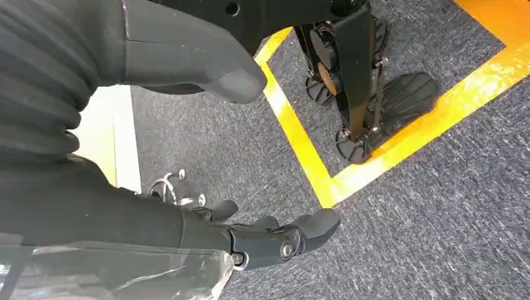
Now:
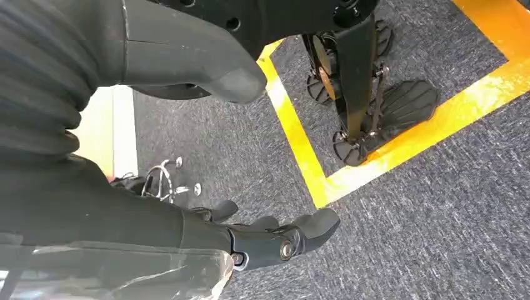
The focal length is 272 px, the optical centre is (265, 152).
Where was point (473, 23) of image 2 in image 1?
[467, 13]
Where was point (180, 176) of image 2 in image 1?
[184, 188]
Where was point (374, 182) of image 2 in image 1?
[381, 179]
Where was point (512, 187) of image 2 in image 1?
[523, 172]
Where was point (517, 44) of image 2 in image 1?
[513, 29]
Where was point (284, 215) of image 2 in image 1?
[291, 219]
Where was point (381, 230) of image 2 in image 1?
[392, 227]
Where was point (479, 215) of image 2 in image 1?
[491, 204]
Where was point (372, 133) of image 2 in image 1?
[374, 129]
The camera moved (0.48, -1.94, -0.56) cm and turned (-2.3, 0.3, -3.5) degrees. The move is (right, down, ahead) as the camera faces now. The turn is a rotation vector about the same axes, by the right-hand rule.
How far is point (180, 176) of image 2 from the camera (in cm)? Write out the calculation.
Same point in image 1: (184, 188)
Lens distortion: small
Without the rotation = (184, 188) rotated by (2.3, -0.3, 3.5) degrees = (181, 172)
Shift in y = 172 - 176 = -4 px, too small to triangulate
Estimated depth ~ 132.0 cm
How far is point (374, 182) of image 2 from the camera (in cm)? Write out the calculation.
Same point in image 1: (381, 179)
Lens distortion: small
Without the rotation = (381, 179) rotated by (2.3, -0.3, 3.5) degrees = (377, 175)
Shift in y = 175 - 182 = -7 px, too small to triangulate
Estimated depth ~ 67.6 cm
